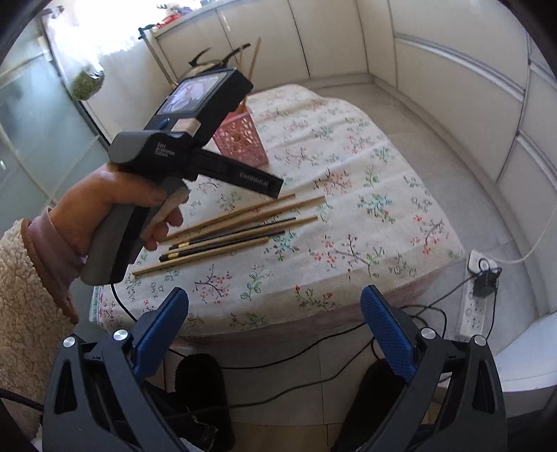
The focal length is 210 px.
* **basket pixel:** x=240, y=139
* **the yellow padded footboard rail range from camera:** not found
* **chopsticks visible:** true
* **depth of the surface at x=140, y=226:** 149 millimetres
